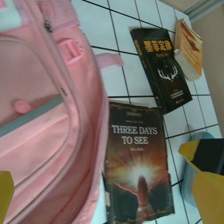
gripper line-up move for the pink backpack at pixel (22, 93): 88 millimeters left, 1 millimeter up
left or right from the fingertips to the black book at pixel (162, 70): right
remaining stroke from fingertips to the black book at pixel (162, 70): 377 millimeters
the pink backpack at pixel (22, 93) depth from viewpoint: 204 millimeters
